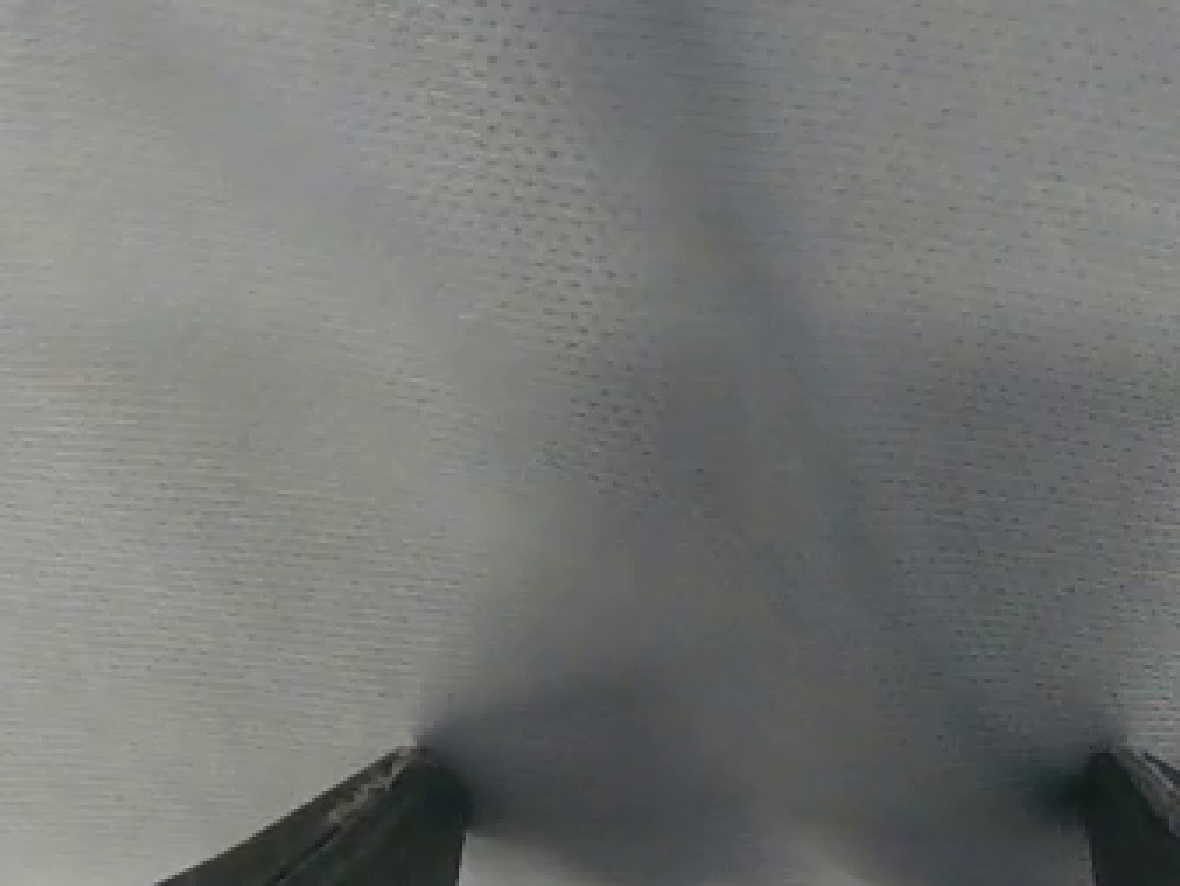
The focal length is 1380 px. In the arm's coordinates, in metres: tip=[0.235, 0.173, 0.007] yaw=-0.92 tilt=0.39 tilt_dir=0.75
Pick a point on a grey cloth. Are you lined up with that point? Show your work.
Grey cloth: pixel (772, 299)
Spot straight below the gripper: (768, 778)
Gap right in the picture ~ 0.001 m
Gap up in the picture ~ 0.054 m
Picture right, in the arm's axes = (cos(yaw), sin(yaw)) = (cos(-0.92), sin(-0.92)) = (0.606, -0.796)
Picture up, in the arm's axes = (-sin(yaw), cos(yaw)) = (0.796, 0.606)
Move = gap right * picture right + gap up * picture up = 0.001 * (0.606, -0.796) + 0.054 * (0.796, 0.606) = (0.044, 0.032) m
New position = tip + move = (0.235, 0.173) + (0.044, 0.032) = (0.279, 0.205) m
Length of the move = sqrt(0.044**2 + 0.032**2) = 0.054 m
Lined up (within 0.02 m)? 0.054 >= 0.02, so no
